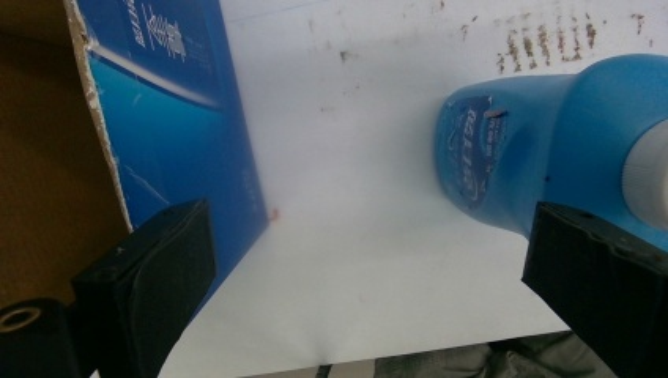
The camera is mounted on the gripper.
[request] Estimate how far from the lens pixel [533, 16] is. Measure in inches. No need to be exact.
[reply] 10 in
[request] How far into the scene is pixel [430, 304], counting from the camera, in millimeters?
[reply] 292 mm
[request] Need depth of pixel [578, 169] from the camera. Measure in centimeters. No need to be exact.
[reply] 10 cm
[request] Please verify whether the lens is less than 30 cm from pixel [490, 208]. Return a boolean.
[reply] True
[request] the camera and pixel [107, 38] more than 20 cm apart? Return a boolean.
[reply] False
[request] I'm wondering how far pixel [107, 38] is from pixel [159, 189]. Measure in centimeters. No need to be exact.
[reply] 5 cm
